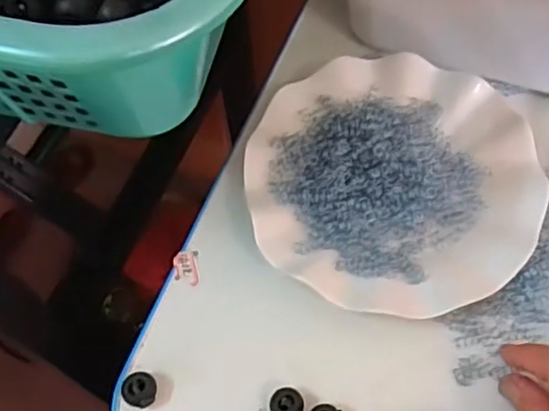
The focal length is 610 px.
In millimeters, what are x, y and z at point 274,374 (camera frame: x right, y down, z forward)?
(1, 94, 342)

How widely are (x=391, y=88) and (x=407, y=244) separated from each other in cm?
11.5

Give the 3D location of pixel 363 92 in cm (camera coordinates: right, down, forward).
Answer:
(6.2, -7.8, 41.9)

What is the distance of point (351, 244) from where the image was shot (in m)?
0.367

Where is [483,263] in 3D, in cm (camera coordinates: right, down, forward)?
(12.4, 3.5, 35.4)

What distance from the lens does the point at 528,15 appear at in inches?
14.88

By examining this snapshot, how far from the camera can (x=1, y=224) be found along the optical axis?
455mm

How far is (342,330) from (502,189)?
138mm

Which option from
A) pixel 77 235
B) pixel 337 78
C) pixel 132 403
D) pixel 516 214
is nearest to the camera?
pixel 132 403

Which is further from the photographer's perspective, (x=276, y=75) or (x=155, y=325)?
(x=276, y=75)

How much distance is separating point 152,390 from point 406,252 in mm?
165

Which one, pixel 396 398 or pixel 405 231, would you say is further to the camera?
pixel 405 231

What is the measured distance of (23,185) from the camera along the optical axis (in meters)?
0.469

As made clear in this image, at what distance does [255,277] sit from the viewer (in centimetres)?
37.6

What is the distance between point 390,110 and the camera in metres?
0.407

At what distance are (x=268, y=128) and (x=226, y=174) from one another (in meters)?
0.041

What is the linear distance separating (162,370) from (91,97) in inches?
6.37

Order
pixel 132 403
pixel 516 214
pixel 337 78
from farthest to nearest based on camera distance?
pixel 337 78 > pixel 516 214 > pixel 132 403

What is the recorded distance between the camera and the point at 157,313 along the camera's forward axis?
0.363m

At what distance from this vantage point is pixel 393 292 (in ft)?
1.134

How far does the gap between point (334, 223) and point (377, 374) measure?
0.301 feet

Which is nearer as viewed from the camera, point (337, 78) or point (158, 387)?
point (158, 387)

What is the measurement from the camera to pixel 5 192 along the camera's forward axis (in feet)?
1.503
